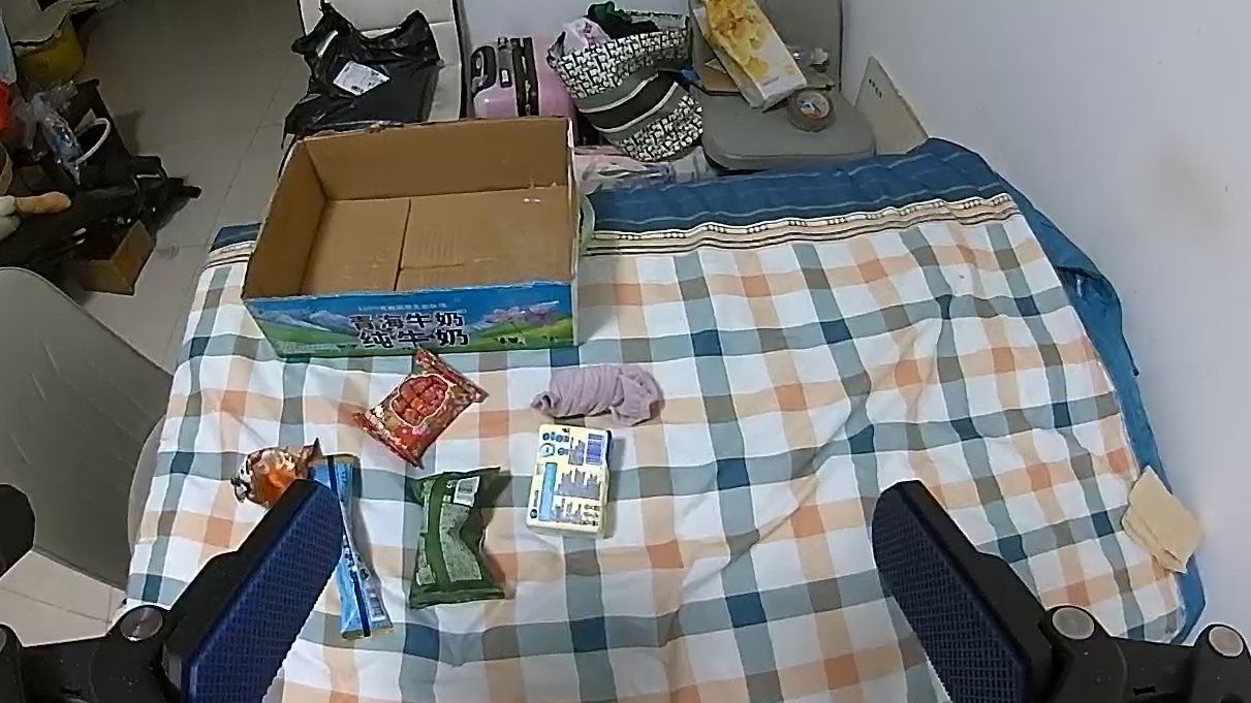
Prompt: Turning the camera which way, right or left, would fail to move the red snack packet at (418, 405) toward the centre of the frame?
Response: Right

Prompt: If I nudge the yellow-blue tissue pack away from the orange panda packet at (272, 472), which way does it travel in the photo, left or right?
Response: Right

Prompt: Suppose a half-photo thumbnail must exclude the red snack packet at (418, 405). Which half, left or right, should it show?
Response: Right

